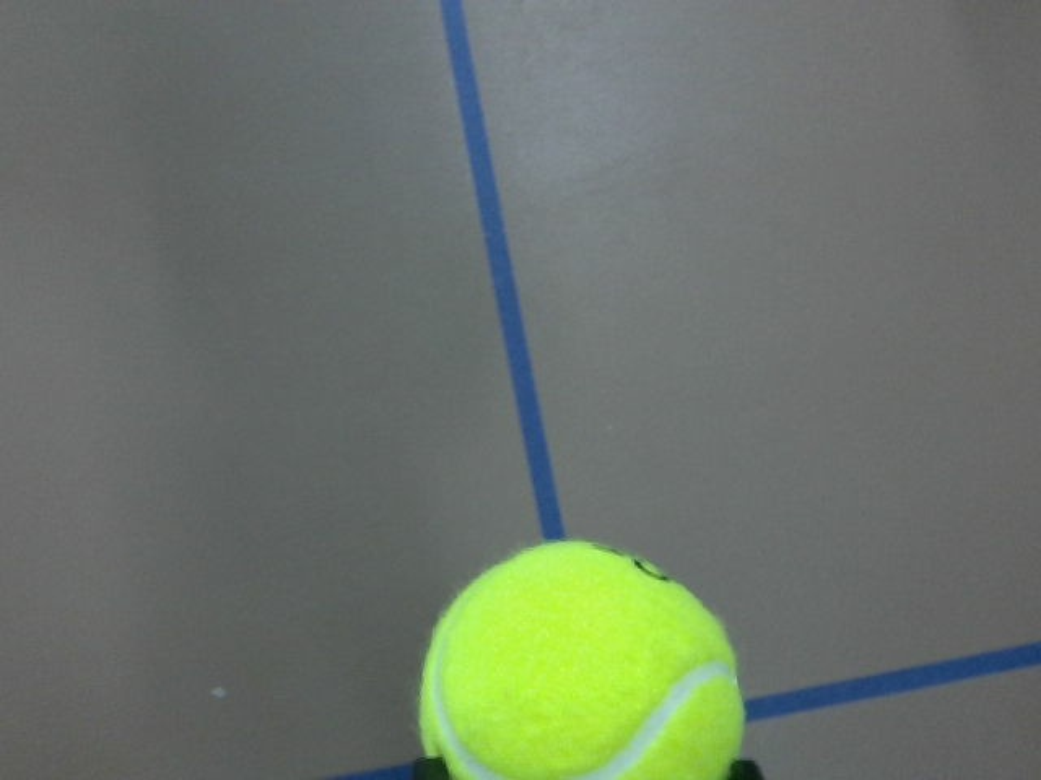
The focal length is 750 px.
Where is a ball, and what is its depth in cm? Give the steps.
Position in the image: (576, 665)
Edge pixels: (426, 660), (734, 660)
Size in the image = 734 - 426 = 308 px
Actual size ≈ 6.1 cm
Distance from the camera = focal length · actual size / size in the image = 750 · 6.1 / 308 = 14.9 cm
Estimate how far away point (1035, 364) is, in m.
0.35
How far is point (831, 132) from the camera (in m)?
0.37
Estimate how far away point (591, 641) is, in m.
0.14
